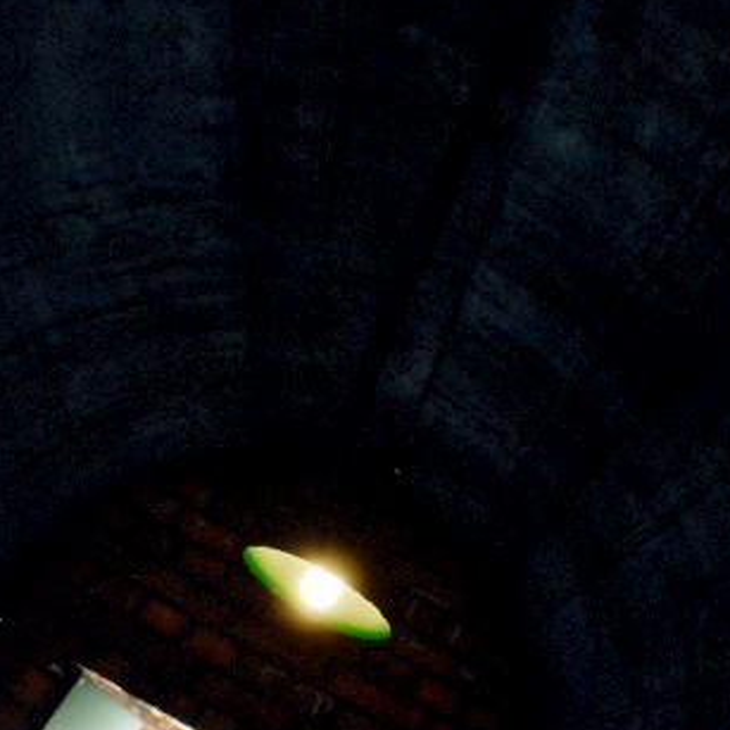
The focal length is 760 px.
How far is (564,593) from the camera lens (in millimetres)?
1902

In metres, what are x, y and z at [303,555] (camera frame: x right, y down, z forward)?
(-0.14, 0.45, 1.73)

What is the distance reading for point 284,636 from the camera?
2158 millimetres

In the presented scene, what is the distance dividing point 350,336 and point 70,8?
0.91 meters

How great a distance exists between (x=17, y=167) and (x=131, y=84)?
238 millimetres

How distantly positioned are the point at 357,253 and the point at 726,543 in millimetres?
926

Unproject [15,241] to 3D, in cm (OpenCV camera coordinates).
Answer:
(-64, -20, 147)

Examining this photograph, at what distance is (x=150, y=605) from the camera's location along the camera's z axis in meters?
2.17

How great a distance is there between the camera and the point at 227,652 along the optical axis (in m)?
2.11

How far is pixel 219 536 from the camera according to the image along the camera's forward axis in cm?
231

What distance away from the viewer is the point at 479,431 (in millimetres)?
1950

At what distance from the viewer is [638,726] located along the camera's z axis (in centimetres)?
148

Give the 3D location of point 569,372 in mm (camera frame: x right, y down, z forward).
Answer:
(418, 30, 1579)

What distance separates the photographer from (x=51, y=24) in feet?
4.02

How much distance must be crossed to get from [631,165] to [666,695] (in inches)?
38.3

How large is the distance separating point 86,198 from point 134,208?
0.30 ft

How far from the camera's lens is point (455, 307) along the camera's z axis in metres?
1.70
